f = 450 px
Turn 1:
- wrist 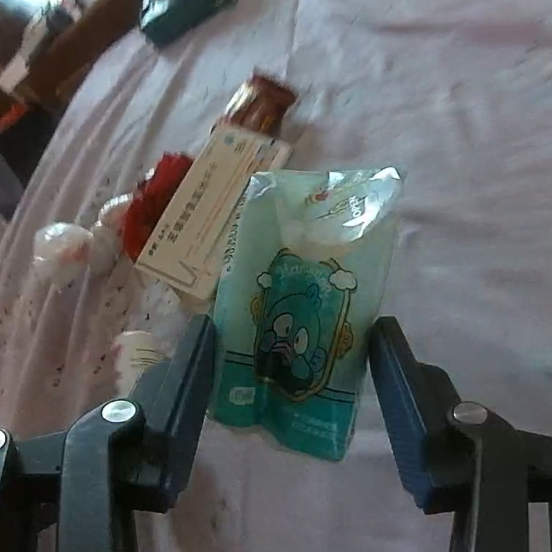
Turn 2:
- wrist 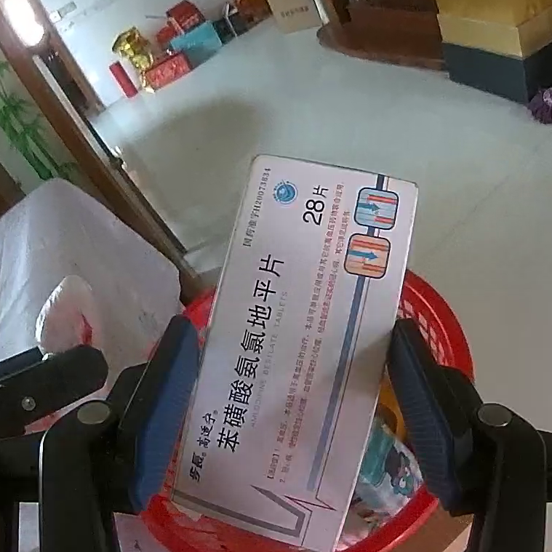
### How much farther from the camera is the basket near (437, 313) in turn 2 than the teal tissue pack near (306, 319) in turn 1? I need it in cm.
11.3 centimeters.

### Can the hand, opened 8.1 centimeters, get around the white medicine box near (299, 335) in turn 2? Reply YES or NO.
YES.

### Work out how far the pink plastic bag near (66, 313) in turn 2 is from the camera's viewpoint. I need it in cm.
Around 17.6 centimeters.

